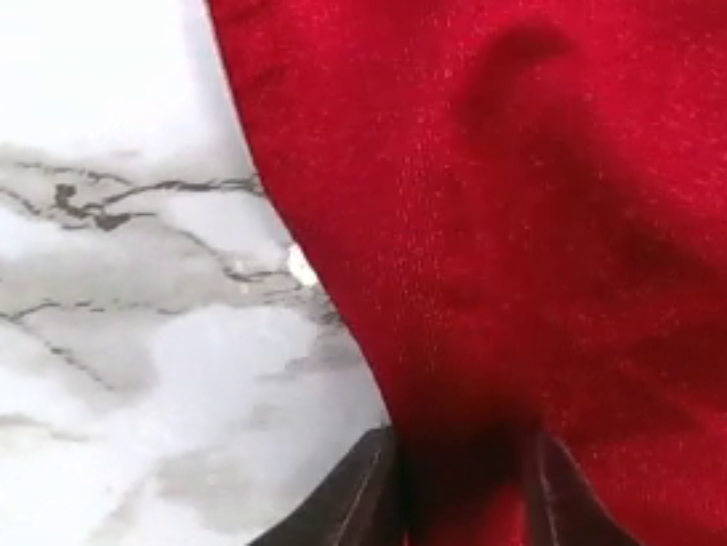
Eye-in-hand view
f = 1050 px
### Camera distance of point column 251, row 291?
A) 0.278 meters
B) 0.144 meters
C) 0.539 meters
B) 0.144 meters

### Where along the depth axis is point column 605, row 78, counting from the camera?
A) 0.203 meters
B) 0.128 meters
B) 0.128 meters

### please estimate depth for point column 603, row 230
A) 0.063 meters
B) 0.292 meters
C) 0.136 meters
C) 0.136 meters

